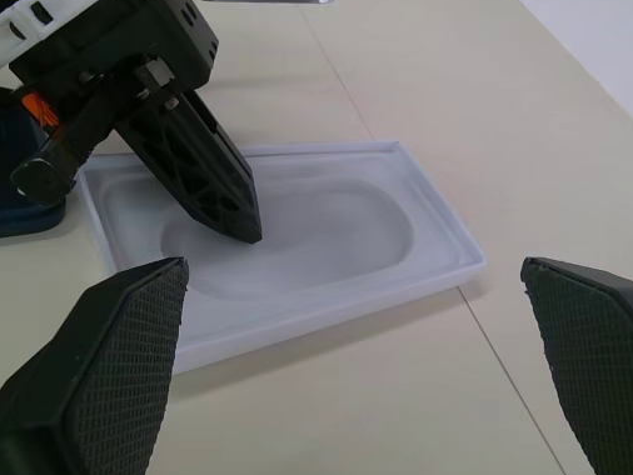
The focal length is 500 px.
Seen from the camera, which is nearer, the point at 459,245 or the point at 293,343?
the point at 293,343

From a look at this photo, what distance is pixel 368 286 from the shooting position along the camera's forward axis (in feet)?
0.756

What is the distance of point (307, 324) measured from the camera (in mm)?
204

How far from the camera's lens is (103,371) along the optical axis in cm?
6.3

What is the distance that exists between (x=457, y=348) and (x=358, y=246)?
6.7 cm

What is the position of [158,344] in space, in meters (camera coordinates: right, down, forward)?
(-0.027, 0.018, 0.082)

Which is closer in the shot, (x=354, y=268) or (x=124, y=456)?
(x=124, y=456)

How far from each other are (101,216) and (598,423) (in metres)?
0.187

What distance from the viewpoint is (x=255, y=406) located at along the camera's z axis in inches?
6.92

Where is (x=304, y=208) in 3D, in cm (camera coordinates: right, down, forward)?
(-0.6, -1.5, 24.9)

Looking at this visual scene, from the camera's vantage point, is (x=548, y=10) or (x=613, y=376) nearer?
(x=613, y=376)

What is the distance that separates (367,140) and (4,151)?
194mm

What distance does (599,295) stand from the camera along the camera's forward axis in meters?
0.075

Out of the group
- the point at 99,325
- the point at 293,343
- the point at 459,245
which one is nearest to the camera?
the point at 99,325

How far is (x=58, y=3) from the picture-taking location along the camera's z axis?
0.130 meters

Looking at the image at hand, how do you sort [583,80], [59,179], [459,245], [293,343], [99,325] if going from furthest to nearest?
[583,80] > [459,245] > [293,343] > [59,179] > [99,325]

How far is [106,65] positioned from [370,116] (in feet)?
0.654

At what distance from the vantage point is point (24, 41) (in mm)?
136

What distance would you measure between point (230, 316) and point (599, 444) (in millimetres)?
142

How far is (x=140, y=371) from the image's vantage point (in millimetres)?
74

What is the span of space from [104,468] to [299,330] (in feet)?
0.462

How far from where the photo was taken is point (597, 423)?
75 millimetres

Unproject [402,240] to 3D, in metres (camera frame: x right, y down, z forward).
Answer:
(0.045, 0.002, 0.259)
